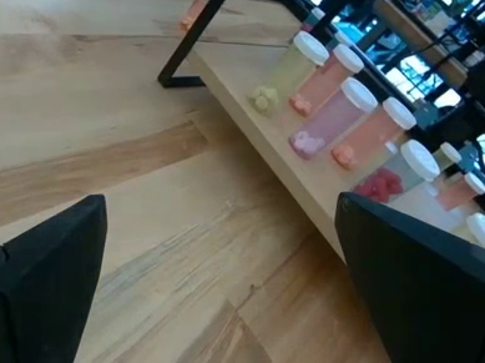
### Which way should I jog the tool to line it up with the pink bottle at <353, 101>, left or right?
I'd say right.

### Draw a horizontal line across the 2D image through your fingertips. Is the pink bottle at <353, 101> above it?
Yes.

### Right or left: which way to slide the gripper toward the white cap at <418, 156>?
Right.

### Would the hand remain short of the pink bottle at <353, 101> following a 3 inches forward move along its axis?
yes

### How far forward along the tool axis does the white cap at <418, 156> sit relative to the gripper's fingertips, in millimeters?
134 millimeters along the approach axis.

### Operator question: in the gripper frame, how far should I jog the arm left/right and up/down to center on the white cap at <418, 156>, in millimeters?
The gripper should go 134 millimeters to the right and 38 millimeters down.

